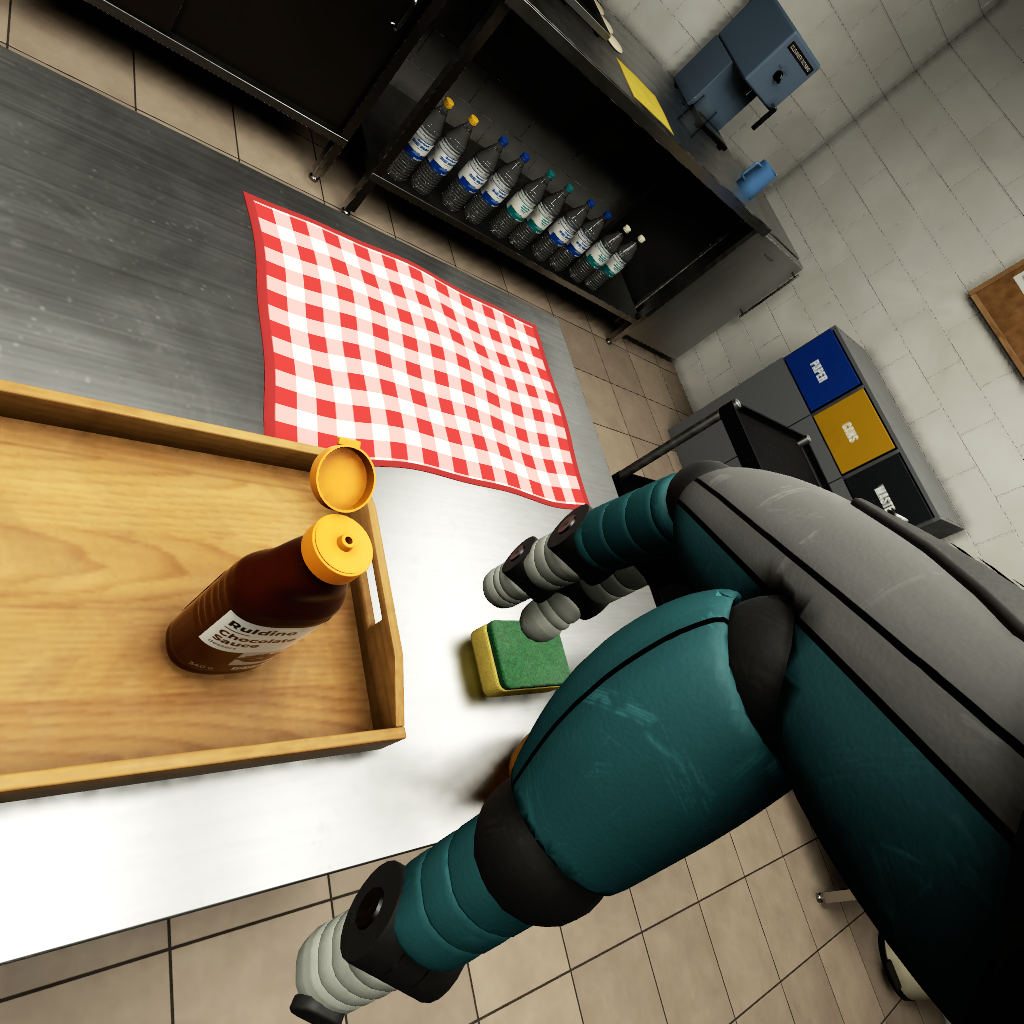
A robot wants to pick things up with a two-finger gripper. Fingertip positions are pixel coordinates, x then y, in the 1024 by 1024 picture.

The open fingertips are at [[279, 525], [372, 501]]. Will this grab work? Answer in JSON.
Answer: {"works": true}

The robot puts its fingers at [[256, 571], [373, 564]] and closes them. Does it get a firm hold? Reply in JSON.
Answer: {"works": true}

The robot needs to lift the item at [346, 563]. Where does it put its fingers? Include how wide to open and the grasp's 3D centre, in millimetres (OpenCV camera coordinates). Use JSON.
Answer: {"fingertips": [[276, 466], [349, 602]], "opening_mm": 89, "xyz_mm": [-113, 12, 391]}

